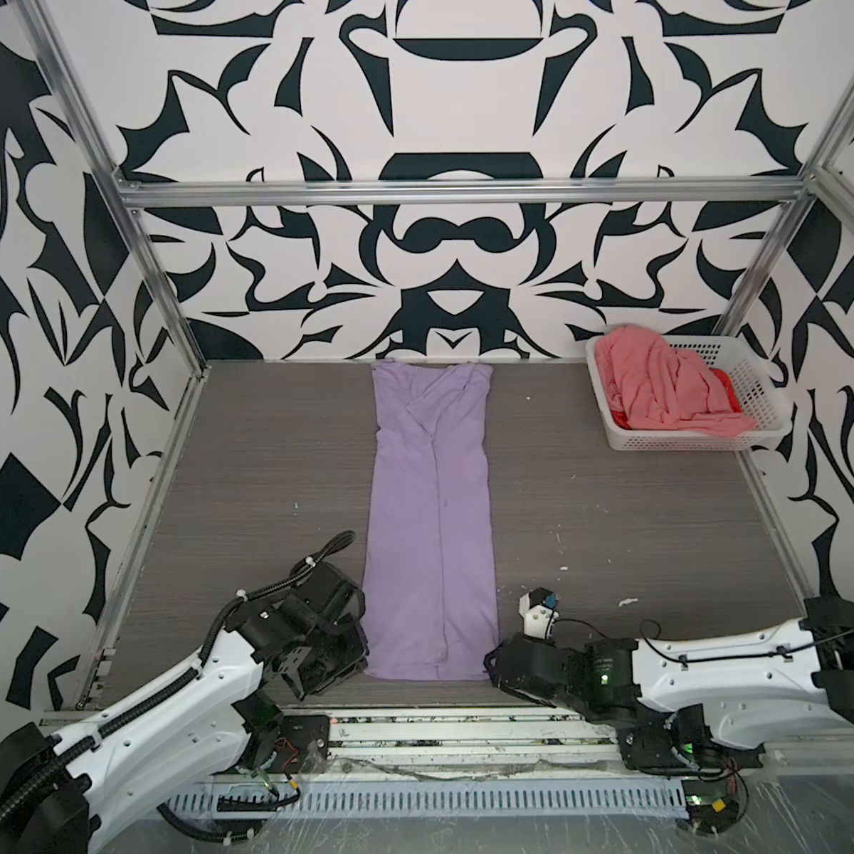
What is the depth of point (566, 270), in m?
1.11
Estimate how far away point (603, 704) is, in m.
0.59
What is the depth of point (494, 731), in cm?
76.8
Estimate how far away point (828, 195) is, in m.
0.88
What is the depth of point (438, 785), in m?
0.72
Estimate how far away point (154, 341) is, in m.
1.12
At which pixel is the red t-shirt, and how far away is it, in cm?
(734, 400), 109.1 cm
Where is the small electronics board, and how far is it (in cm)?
(707, 802), 71.7 cm
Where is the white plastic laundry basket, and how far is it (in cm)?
(758, 397), 107.7 cm
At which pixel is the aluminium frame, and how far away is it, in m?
(833, 192), 0.867 m
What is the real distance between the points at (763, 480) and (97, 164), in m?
1.36
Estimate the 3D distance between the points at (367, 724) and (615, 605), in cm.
43.0
